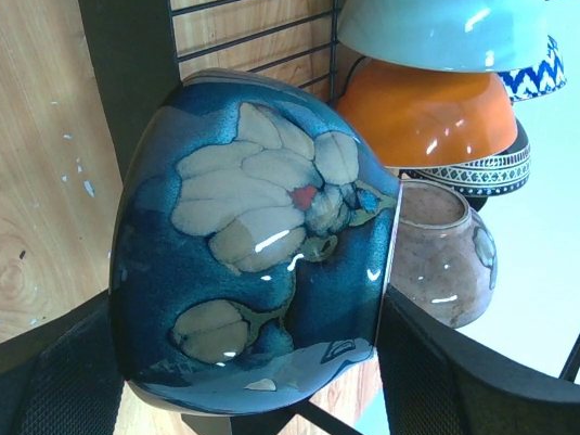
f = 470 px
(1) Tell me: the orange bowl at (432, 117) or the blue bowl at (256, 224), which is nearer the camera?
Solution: The blue bowl is in front.
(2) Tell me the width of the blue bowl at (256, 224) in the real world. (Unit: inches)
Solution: I'd put it at 2.9 in.
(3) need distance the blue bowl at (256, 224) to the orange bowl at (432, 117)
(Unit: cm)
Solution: About 18.1 cm apart.
